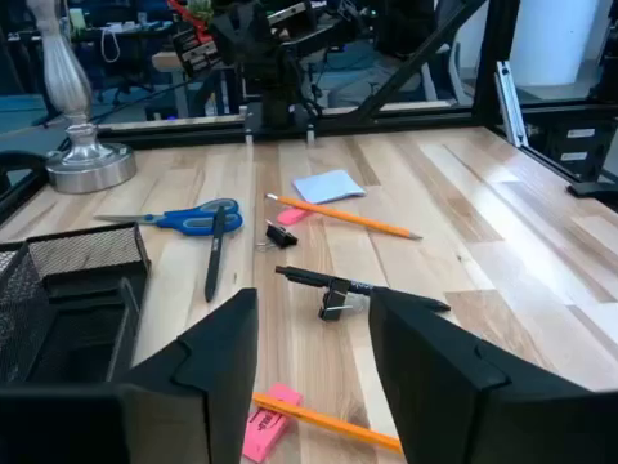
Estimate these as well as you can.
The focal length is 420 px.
Along the viewing direction, how far away is the pencil located at (328, 423)?
Answer:
Approx. 24.6 cm.
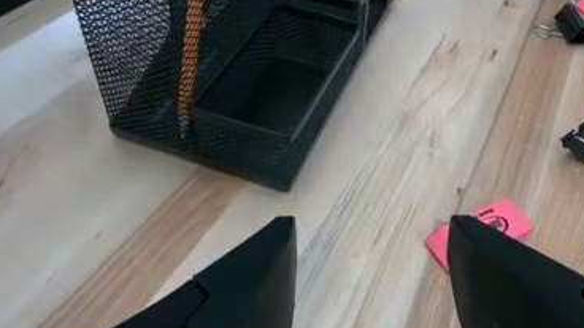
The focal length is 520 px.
Along the viewing direction, how far away is point (37, 186)?
Answer:
Approx. 25.9 cm.
